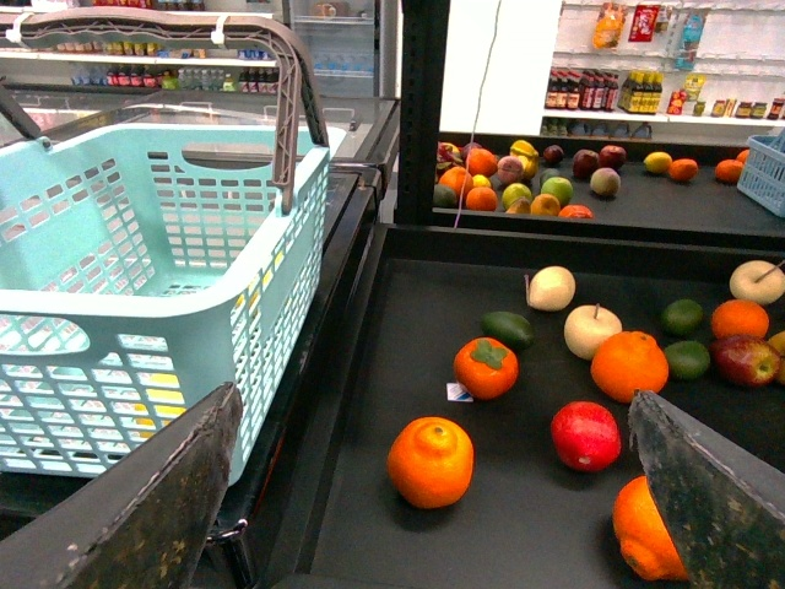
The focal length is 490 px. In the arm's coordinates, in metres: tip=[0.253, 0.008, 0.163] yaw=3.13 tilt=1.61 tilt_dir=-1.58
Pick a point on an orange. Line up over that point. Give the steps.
Orange: pixel (429, 461)
Where the gripper would land: below the picture
Offset right in the picture ≈ 0.040 m
Offset up in the picture ≈ 0.273 m
Picture right, in the arm's axes = (cos(yaw), sin(yaw)) = (cos(3.13), sin(3.13)) = (-1.000, 0.012)
Picture up, in the arm's axes = (-sin(yaw), cos(yaw)) = (-0.012, -1.000)
Move = offset right × picture right + offset up × picture up = 0.040 × (-1.000, 0.012) + 0.273 × (-0.012, -1.000) = (-0.043, -0.273) m
New position = tip + move = (0.253, 0.008) + (-0.043, -0.273) = (0.210, -0.265) m
Distance to move = √((-0.043)² + (-0.273)²) = 0.276 m
Lined up already (within 0.02 m)? 0.276 ≥ 0.02, so no
